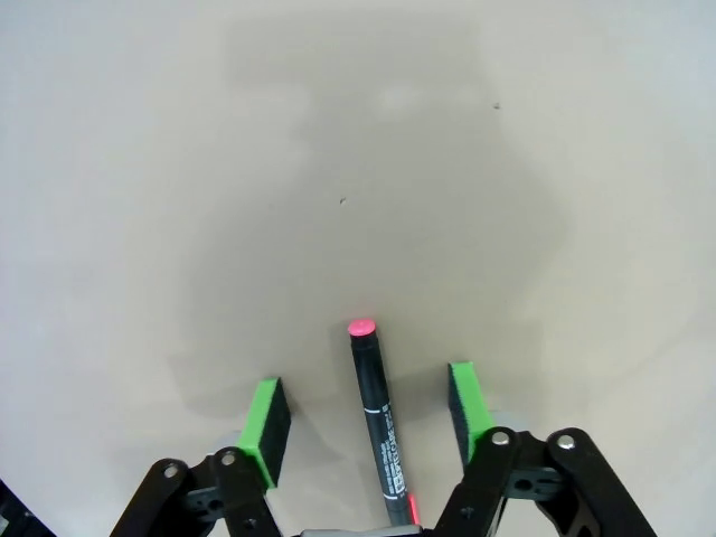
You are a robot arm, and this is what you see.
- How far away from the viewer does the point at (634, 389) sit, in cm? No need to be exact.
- Approximately 16cm
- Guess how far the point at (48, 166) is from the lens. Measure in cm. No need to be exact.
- Approximately 12cm
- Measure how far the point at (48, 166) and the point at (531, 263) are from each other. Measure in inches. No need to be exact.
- Approximately 7in
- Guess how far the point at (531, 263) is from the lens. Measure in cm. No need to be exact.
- Approximately 13cm
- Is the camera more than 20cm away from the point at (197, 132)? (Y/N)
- N
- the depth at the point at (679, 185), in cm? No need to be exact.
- Approximately 12cm
